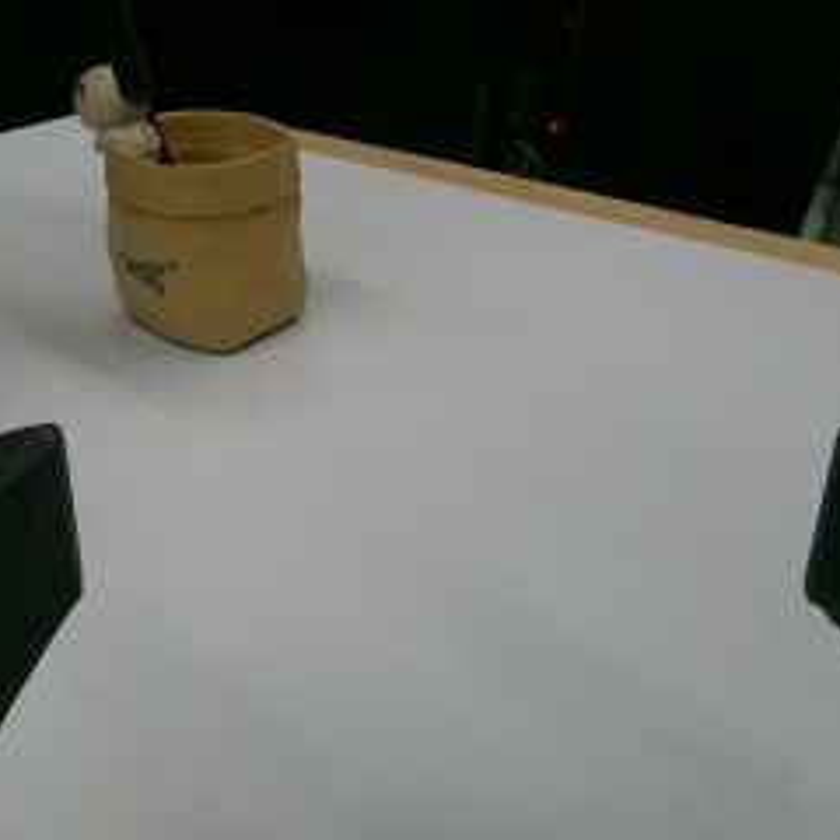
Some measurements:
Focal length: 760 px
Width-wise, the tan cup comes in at 75 mm.
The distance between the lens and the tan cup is 274 mm.
